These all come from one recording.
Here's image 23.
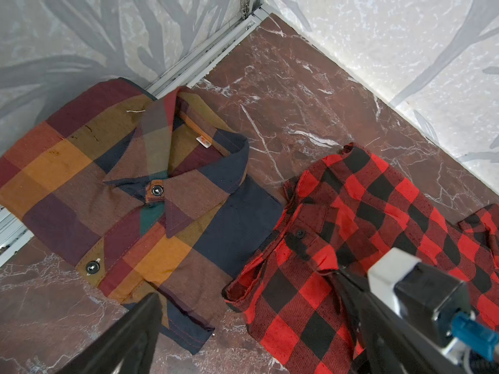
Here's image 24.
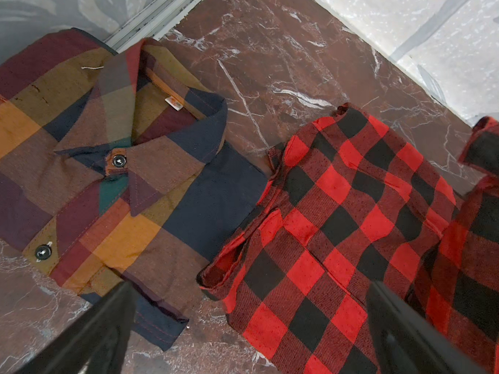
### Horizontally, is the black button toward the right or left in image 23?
left

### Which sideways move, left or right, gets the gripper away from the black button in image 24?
right

